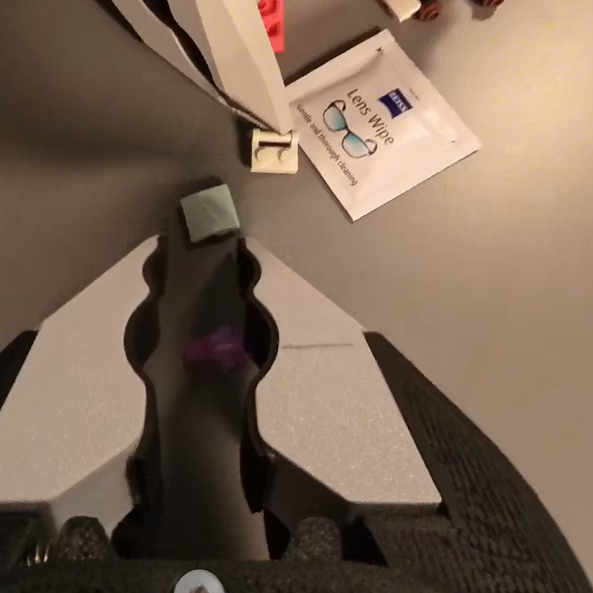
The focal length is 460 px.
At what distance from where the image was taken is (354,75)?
16.9 cm

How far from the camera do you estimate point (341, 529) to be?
0.222 feet

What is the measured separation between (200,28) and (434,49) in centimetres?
8.9

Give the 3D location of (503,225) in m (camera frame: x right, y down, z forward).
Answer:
(0.062, -0.023, 0.163)

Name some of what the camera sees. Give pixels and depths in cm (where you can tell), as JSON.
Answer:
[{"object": "white wipe sachet", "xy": [384, 122], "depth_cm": 16.6}, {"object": "pale green block", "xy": [210, 213], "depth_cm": 15.3}, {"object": "grey table", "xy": [13, 269], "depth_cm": 14.6}, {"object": "red brick", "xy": [272, 16]}]

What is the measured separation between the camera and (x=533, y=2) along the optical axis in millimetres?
182

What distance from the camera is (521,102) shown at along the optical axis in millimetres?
173

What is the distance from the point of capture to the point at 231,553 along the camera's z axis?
0.136 metres

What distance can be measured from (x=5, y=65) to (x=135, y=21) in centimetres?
5.9

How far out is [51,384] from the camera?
75 millimetres

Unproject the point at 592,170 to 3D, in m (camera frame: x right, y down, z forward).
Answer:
(0.091, -0.041, 0.169)

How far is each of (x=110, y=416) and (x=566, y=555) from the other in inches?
2.58

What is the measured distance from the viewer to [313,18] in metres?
0.175

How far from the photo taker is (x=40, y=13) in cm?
16.7
